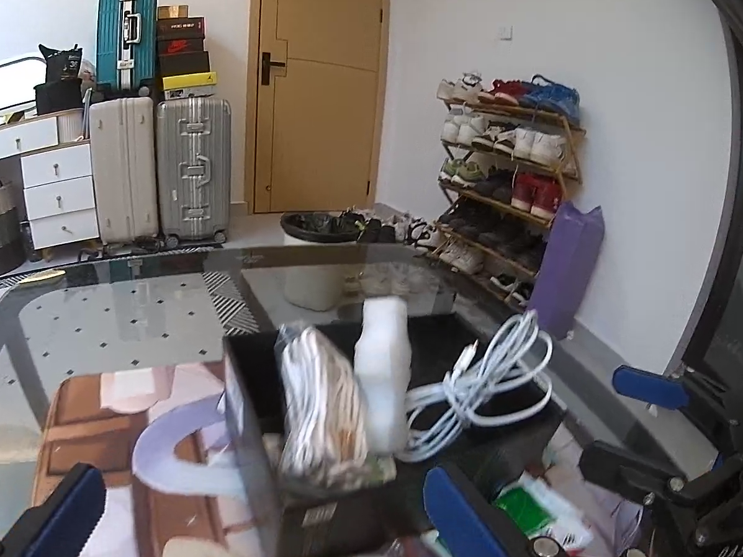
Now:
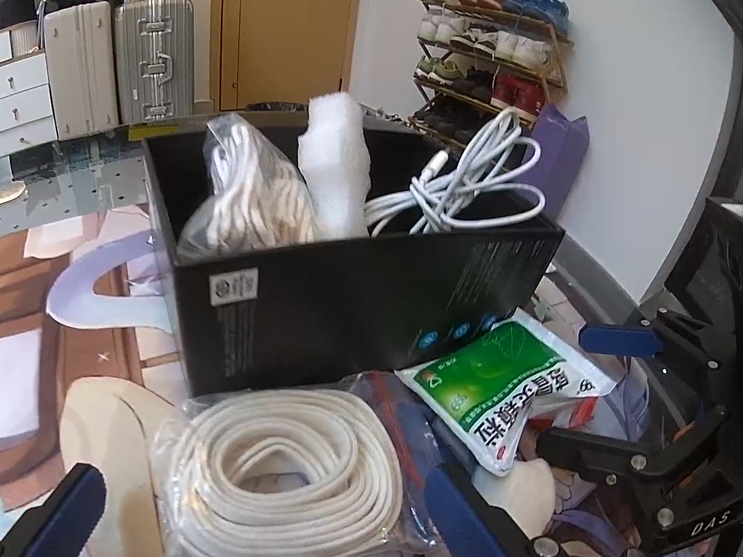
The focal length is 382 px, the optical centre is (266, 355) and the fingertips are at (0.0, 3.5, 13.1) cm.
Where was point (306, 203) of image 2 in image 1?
[360, 405]
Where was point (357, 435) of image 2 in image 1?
out of view
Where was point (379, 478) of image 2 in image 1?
out of view
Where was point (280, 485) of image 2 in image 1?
out of view
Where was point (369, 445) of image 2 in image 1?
out of view
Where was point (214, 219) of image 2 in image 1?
[300, 450]
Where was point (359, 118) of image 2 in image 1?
[404, 321]
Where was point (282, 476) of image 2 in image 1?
out of view
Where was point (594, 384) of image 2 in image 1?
[575, 538]
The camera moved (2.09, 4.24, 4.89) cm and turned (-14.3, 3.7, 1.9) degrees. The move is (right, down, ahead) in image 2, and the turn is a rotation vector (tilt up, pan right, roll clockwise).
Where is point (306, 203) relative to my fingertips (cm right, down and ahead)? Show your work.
In image 1: (360, 405)
Lens distortion: too large to triangulate
Depth ≈ 16.1 cm
Right of the camera ≈ 1.8 cm
Down from the camera ≈ -6.8 cm
Offset = (right, down, depth) − fingertips = (1.8, -6.8, 16.1) − (0.0, 3.5, 13.1) = (1.8, -10.3, 3.0) cm
Is that point where the fingertips would close? no
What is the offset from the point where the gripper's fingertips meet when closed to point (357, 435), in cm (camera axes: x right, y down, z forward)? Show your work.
In image 1: out of view, so can't triangulate
Depth ≈ 12.9 cm
Right of the camera ≈ 3.2 cm
Down from the camera ≈ 2.8 cm
Offset = (right, down, depth) − fingertips = (3.2, 2.8, 12.9) − (0.0, 3.5, 13.1) = (3.2, -0.7, -0.2) cm
Is that point where the fingertips would close? maybe
